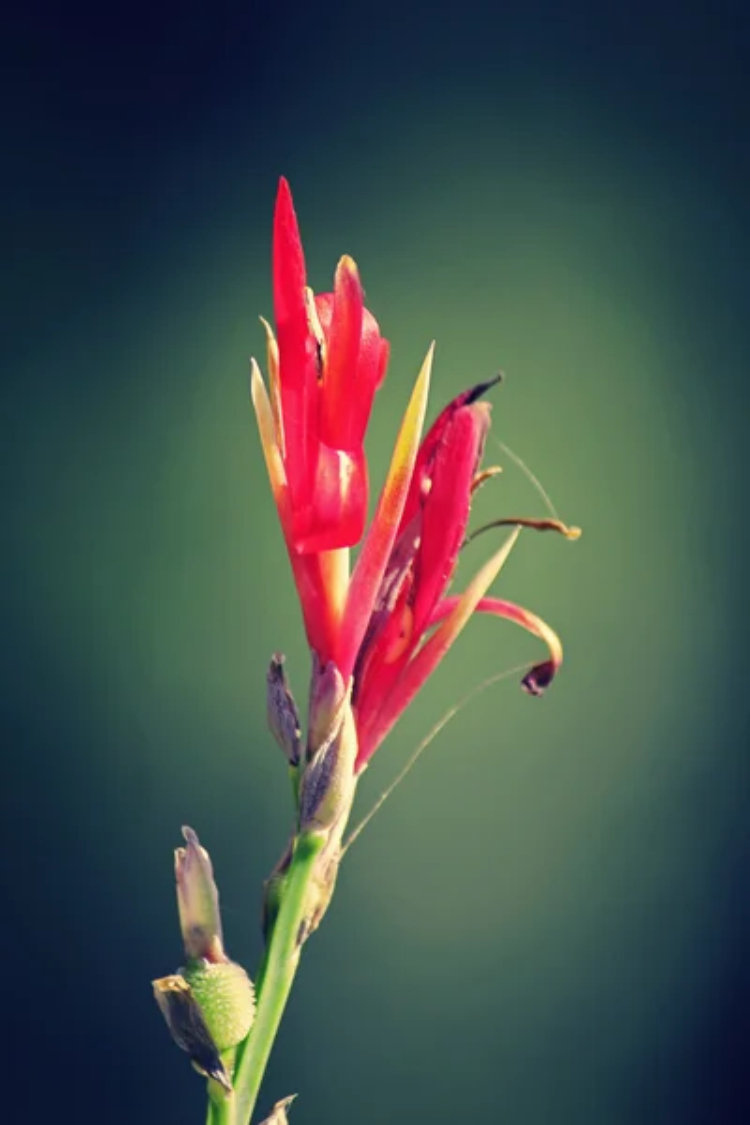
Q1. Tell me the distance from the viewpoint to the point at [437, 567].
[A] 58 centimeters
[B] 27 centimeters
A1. B

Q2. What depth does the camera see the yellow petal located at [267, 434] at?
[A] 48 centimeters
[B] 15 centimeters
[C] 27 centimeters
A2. C

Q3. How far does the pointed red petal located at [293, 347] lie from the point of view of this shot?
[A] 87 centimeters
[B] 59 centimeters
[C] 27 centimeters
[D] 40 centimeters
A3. C

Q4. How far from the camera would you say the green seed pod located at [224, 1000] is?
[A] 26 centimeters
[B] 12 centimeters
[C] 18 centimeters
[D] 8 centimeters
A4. A

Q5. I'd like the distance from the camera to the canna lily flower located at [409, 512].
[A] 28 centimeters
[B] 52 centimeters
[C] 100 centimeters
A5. A

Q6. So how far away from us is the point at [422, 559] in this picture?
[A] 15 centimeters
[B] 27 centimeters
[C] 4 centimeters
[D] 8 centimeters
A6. B

